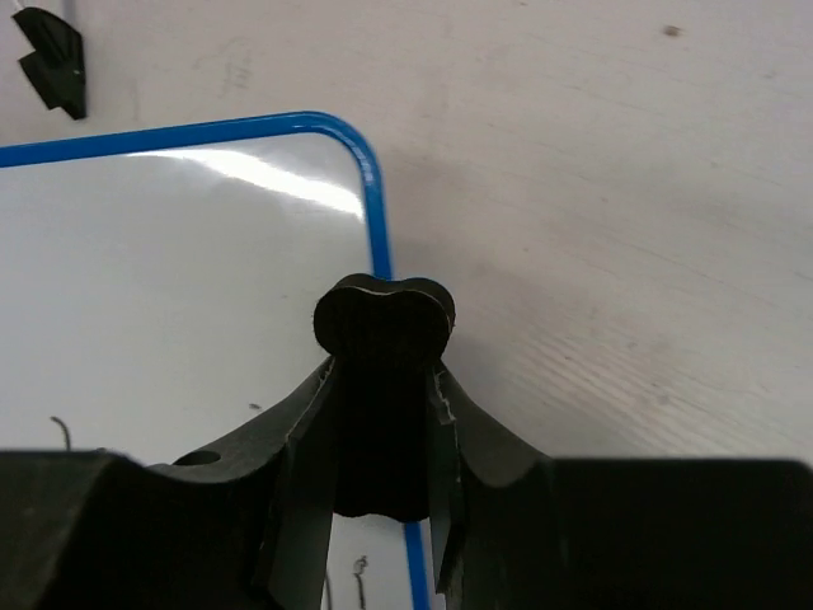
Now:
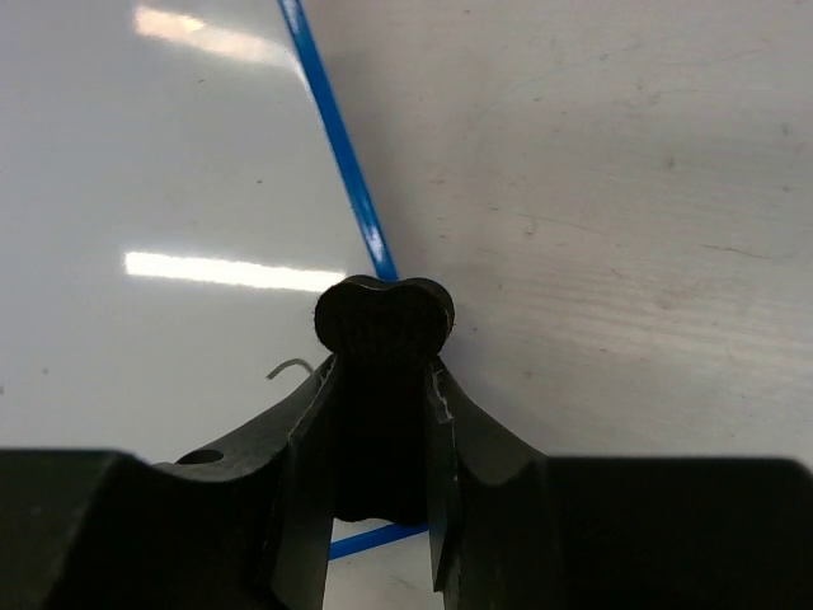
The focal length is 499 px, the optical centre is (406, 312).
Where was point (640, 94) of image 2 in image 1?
[653, 390]
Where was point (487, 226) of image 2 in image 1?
hidden
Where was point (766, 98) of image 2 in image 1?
[751, 437]
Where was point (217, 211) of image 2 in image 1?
[254, 337]
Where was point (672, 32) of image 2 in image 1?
[692, 346]
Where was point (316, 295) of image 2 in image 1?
hidden
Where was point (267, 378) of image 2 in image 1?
hidden
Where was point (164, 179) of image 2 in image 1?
[210, 283]
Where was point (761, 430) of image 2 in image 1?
out of view
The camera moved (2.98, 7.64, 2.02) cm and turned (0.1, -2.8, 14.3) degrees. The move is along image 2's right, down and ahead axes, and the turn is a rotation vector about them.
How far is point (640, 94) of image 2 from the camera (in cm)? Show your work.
Match in image 1: (653, 390)
Lens distortion: small
Without the rotation = (653, 390) rotated by (-0.1, 2.8, -14.3) degrees = (696, 325)
Disparity in y = 325 - 94 = 231 px
Pixels from centre = 325 - 312 = 13 px
Depth = (focal length * move down - pixels from centre * move ahead) / disparity = (499 * 7.64 - 13 * 2.02) / 231 = (3812.36 - 26.26) / 231 = 3786.1 / 231 = 16.4 cm
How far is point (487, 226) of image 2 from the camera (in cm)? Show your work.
Match in image 1: hidden, so can't triangulate
Depth by eye ~ 17.8 cm
